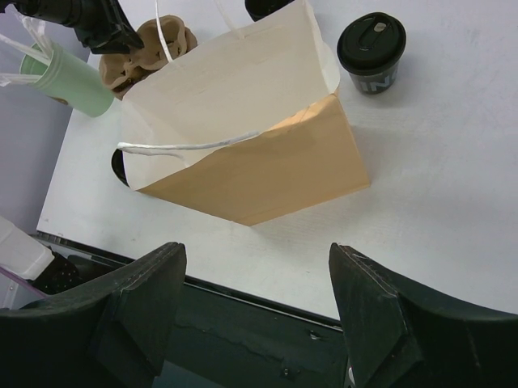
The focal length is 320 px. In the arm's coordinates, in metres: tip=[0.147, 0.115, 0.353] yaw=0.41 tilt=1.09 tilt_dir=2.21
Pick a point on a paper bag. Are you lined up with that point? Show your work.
Paper bag: at (267, 170)
Spot straight below the gripper: (349, 245)
Error right in the image ≈ -0.052 m
Error up in the image ≈ 0.073 m
Image right, in the arm's axes = (cos(yaw), sin(yaw)) = (cos(0.41), sin(0.41)) = (0.917, 0.399)
Image up, in the arm's axes = (-sin(yaw), cos(yaw)) = (-0.399, 0.917)
Move = error right · image right + error up · image up = -0.052 · (0.917, 0.399) + 0.073 · (-0.399, 0.917) = (-0.077, 0.046) m
New position = tip + move = (0.147, 0.115) + (-0.077, 0.046) = (0.070, 0.161) m
Distance to move = √((-0.077)² + 0.046²) = 0.090 m
Lined up (within 0.02 m)? 0.090 ≥ 0.02, so no
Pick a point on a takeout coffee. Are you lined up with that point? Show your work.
Takeout coffee: at (370, 44)
Spot straight below the gripper: (349, 245)
Error right in the image ≈ 0.051 m
Error up in the image ≈ 0.260 m
Image right, in the arm's axes = (cos(yaw), sin(yaw)) = (cos(0.41), sin(0.41)) = (0.917, 0.399)
Image up, in the arm's axes = (-sin(yaw), cos(yaw)) = (-0.399, 0.917)
Move = error right · image right + error up · image up = 0.051 · (0.917, 0.399) + 0.260 · (-0.399, 0.917) = (-0.057, 0.259) m
New position = tip + move = (0.147, 0.115) + (-0.057, 0.259) = (0.090, 0.374) m
Distance to move = √((-0.057)² + 0.259²) = 0.265 m
Lined up (within 0.02 m)? 0.265 ≥ 0.02, so no
